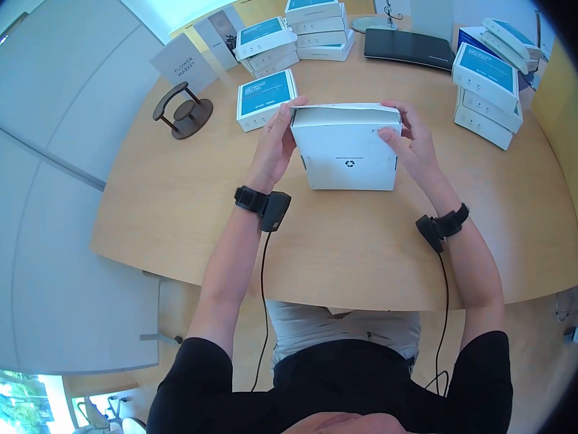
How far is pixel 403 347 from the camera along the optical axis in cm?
45.6

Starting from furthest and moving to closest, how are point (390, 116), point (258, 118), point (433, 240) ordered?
point (258, 118) → point (433, 240) → point (390, 116)

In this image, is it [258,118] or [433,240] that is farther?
[258,118]

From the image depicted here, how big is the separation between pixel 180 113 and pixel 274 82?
35.9cm

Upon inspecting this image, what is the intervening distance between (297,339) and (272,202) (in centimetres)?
44.1

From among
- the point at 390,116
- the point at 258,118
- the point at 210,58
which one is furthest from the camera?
the point at 210,58

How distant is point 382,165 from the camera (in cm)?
36.9

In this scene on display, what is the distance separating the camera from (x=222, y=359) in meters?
0.280

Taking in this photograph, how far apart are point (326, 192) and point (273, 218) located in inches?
5.78

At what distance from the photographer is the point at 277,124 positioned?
1.074 feet

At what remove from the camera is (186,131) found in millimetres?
698

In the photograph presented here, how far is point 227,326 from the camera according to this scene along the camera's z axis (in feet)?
1.124

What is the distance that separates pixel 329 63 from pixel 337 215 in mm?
546

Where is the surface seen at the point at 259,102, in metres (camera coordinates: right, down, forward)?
(-0.075, -0.320, 0.562)

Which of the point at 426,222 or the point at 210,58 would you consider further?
the point at 210,58

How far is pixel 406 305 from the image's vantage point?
364 millimetres

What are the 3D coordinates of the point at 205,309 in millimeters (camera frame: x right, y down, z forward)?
(-141, 158, 339)

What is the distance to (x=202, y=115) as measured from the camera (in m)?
0.697

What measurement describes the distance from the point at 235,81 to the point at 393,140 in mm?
695

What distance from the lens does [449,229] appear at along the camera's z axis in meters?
0.304

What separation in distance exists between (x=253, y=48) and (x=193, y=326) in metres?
0.750

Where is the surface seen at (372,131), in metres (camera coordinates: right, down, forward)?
(0.130, -0.131, 0.309)
